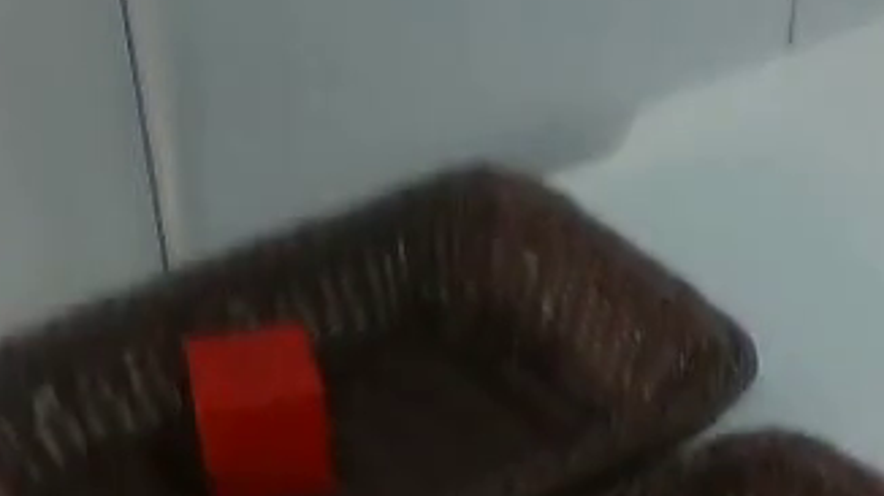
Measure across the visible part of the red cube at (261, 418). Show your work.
Physical span ≈ 4.7 cm
Opposite edges: (200, 427), (323, 409)
Span in the image = √((323 − 200)² + (427 − 409)²) = 124 px
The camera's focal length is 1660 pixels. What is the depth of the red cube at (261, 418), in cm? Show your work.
Depth = focal length × physical span ÷ span in the image = 1660 × 4.7 ÷ 124 = 62.9 cm
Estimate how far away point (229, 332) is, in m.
0.707
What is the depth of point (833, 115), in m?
0.907
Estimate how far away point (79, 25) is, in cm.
71.6
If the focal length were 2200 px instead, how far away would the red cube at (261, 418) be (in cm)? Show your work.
Depth = focal length × physical span ÷ span in the image = 2200 × 4.7 ÷ 124 = 83.4 cm
